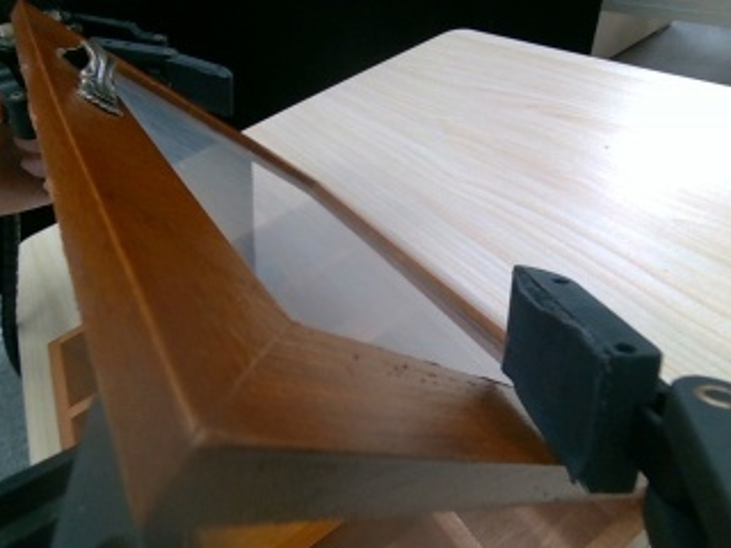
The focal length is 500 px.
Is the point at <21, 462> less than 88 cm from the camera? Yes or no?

No.

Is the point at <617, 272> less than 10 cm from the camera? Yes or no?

No.

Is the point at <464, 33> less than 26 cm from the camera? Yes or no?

No.

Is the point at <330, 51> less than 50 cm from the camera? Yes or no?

No.

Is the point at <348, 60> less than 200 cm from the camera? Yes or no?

Yes.

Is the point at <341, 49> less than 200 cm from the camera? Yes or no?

Yes.

